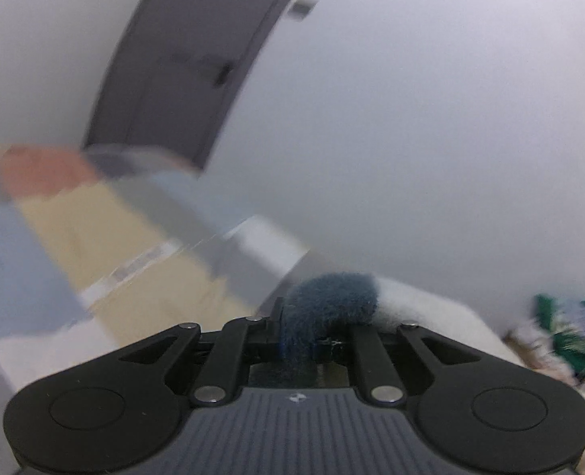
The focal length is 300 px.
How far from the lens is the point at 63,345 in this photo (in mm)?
231

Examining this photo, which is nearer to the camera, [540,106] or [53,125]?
[540,106]

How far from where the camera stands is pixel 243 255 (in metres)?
0.59

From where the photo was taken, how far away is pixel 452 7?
85.8cm

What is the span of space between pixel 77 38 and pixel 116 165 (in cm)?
128.4

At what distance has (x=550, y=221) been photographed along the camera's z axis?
96.6cm

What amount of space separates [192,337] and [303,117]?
1.22 meters

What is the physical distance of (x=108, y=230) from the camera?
1.395 feet

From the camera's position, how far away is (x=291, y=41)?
110.9 cm

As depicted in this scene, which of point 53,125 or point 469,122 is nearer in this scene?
point 469,122

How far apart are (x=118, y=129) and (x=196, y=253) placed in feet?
4.71

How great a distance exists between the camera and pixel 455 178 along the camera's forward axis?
1068 millimetres

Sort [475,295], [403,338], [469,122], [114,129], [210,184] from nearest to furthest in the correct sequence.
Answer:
1. [403,338]
2. [210,184]
3. [469,122]
4. [475,295]
5. [114,129]

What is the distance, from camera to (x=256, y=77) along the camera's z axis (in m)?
1.19

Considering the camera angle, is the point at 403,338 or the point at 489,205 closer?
the point at 403,338

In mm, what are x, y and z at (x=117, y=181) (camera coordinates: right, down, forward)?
(-372, -119, 552)

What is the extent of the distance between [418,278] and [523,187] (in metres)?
0.62

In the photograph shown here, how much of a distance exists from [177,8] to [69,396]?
1821mm

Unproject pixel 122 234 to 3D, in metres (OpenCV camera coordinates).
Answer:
(-0.280, -0.005, 0.439)

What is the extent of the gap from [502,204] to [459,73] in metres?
0.57

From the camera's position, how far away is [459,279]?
115.6 centimetres

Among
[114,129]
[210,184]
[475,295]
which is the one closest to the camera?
[210,184]

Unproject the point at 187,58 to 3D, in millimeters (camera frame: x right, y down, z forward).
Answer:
(-535, -902, 1252)
